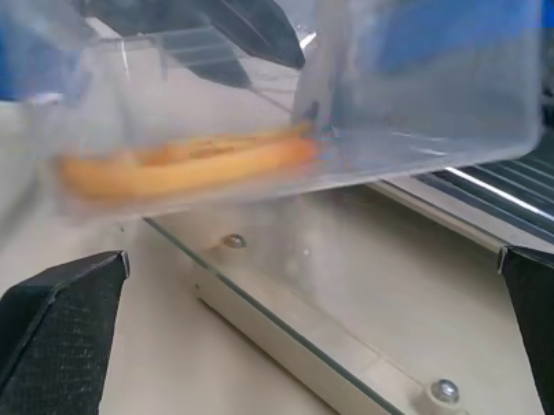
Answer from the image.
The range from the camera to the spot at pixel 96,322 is 0.087 m.
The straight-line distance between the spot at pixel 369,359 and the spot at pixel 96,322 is 0.121 m.
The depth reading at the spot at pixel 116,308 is 0.097 m.
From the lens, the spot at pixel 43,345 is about 0.068 m away.
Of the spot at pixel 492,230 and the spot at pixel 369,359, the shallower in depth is the spot at pixel 369,359.
